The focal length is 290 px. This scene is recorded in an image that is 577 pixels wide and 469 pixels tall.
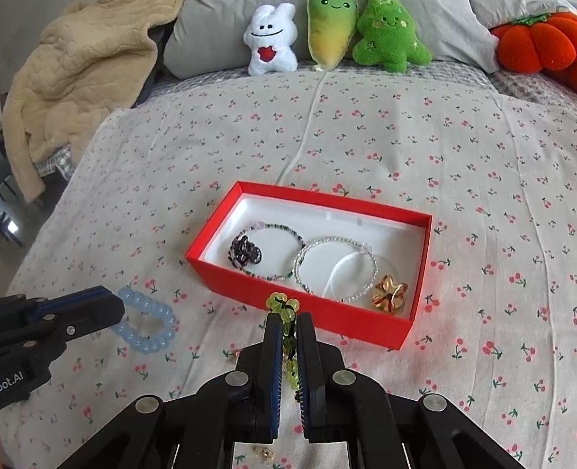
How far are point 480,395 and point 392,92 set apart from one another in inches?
15.25

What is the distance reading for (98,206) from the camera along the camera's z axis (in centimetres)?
40.7

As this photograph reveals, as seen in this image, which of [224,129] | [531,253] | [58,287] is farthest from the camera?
[224,129]

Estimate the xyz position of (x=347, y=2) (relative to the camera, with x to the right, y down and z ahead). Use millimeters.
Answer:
(120, -484, 458)

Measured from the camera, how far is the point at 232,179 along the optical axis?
0.351 m

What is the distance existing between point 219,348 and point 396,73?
22.18 inches

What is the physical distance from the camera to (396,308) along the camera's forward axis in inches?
7.12

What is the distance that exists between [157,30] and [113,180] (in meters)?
0.550

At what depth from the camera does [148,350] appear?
226 mm

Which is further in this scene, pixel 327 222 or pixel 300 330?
pixel 327 222

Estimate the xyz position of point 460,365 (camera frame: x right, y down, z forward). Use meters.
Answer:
(0.126, 0.094, 0.170)

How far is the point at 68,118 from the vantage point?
0.708m

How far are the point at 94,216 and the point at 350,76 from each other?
1.556 ft

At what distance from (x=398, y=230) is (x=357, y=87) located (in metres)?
0.286

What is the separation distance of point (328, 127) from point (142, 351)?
348 mm

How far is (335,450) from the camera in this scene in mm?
154

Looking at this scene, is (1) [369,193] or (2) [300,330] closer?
(2) [300,330]

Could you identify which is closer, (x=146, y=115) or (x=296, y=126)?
(x=296, y=126)

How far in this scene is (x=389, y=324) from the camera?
0.168m

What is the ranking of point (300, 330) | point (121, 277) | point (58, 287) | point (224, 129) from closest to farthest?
point (300, 330) < point (121, 277) < point (58, 287) < point (224, 129)

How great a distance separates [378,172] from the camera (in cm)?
31.1

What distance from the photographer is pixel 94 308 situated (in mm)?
129

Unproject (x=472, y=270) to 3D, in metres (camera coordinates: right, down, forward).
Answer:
(0.162, 0.030, 0.220)
